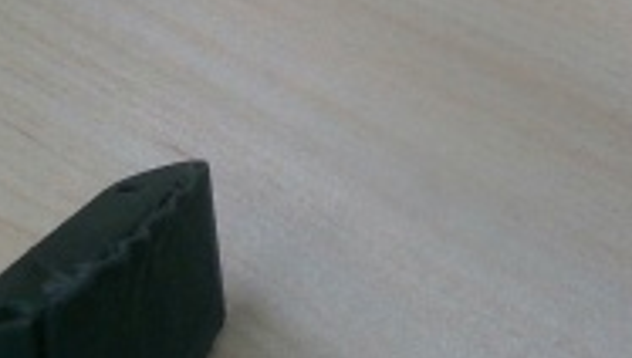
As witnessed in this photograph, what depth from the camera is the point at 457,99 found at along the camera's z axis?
11.7cm

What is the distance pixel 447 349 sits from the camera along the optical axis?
0.324ft

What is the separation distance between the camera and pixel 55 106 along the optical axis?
0.130 m

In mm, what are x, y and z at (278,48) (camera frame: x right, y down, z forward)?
(-6, -22, 128)

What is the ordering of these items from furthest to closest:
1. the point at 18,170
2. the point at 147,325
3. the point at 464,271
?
the point at 18,170, the point at 464,271, the point at 147,325

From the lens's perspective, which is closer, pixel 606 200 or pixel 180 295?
pixel 180 295

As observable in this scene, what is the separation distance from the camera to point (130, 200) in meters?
0.082

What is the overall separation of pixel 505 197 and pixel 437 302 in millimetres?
19

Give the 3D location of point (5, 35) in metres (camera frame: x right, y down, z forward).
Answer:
(-0.053, -0.025, 0.139)

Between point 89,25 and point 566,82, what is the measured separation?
83mm

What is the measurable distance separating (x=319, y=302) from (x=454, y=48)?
4.8cm

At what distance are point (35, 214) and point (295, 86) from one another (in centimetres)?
4.4

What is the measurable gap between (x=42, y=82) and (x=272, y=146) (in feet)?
0.138

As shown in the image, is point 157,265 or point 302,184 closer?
point 157,265

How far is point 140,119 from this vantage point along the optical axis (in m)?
0.126

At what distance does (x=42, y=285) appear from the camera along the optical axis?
0.220 feet

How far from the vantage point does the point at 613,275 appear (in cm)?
9.9

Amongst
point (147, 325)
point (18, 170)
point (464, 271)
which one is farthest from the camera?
point (18, 170)

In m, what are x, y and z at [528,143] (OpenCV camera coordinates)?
(0.033, -0.006, 0.111)

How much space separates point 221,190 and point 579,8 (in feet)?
0.222

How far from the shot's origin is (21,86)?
0.133 metres

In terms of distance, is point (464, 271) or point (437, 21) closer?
point (464, 271)

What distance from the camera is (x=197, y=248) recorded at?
86 mm
